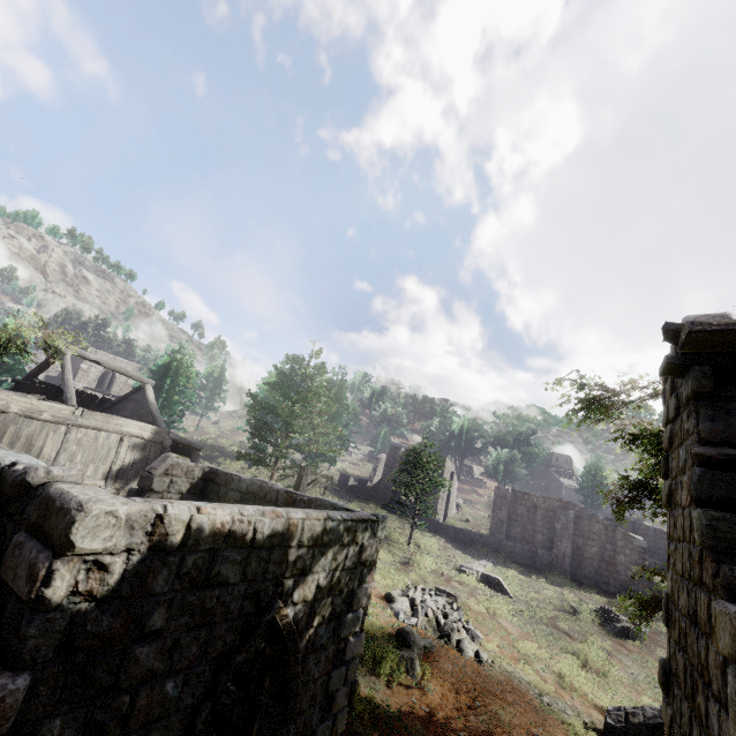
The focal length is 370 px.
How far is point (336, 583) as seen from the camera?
648 centimetres

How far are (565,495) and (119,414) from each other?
77772mm

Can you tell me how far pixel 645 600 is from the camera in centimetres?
834

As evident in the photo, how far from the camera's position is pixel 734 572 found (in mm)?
3154

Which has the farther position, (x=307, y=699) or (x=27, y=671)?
(x=307, y=699)

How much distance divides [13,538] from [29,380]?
24.3 metres

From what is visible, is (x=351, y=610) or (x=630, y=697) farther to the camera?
(x=630, y=697)

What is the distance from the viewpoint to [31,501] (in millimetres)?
3582

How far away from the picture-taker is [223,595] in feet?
14.7

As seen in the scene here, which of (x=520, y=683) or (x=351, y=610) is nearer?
(x=351, y=610)

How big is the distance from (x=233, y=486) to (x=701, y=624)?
367 inches

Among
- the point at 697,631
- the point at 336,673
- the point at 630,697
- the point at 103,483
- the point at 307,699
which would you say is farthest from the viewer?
the point at 103,483

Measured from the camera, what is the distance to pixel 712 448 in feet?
13.6

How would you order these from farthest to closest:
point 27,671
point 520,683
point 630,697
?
point 630,697, point 520,683, point 27,671

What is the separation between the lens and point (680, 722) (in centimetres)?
431

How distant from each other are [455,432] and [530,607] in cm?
5566

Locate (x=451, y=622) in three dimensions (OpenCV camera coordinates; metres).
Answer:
(3.35, 10.22, 14.72)

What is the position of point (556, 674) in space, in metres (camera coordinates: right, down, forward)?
(7.50, 12.21, 14.62)

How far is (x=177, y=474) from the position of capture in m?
9.73

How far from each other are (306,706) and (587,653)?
17.5 m

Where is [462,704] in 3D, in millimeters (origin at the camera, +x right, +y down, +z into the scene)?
(2714, 9734, 10617)

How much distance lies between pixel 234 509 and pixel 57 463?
17.1 metres

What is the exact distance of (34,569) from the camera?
3.06m
